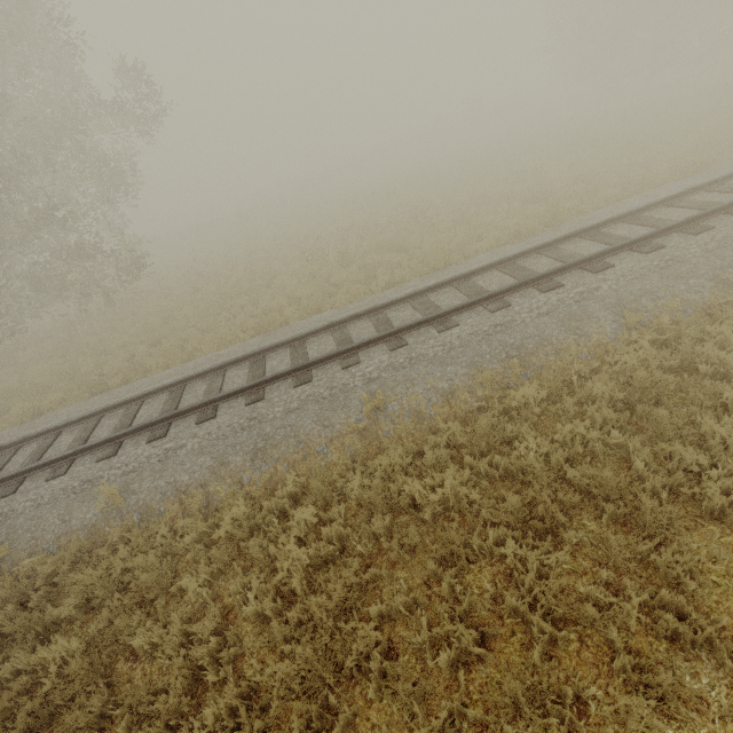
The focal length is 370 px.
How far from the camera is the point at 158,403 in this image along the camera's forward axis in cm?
893

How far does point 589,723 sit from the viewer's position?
10.5 ft

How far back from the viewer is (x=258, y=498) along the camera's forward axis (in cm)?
630

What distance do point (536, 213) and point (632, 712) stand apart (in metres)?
13.6

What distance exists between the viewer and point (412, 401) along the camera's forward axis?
6.66 m

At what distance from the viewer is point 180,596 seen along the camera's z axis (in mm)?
5324

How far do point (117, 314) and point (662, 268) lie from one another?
22120mm

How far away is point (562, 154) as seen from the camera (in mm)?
20000

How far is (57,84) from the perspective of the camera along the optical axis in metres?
18.5

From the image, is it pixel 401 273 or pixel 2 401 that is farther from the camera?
pixel 2 401

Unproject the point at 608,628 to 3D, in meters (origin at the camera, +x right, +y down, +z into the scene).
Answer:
(2.32, 2.51, 3.51)

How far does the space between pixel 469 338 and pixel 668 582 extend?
4.78 meters

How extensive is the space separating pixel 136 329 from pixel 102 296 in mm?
6659

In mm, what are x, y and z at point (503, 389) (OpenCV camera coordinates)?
(2436, 418, 6523)

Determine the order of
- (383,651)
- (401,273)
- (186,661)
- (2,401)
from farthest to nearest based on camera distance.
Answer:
1. (2,401)
2. (401,273)
3. (186,661)
4. (383,651)

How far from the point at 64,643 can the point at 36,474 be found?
4.87 metres

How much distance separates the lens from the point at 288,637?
4.36 metres

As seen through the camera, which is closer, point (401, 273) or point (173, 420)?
point (173, 420)

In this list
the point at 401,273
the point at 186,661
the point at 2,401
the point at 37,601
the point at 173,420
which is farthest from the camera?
the point at 2,401

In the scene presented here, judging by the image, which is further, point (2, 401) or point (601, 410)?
point (2, 401)

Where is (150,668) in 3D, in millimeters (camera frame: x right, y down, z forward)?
(-2722, 3805, 4621)

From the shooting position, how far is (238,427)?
732 centimetres
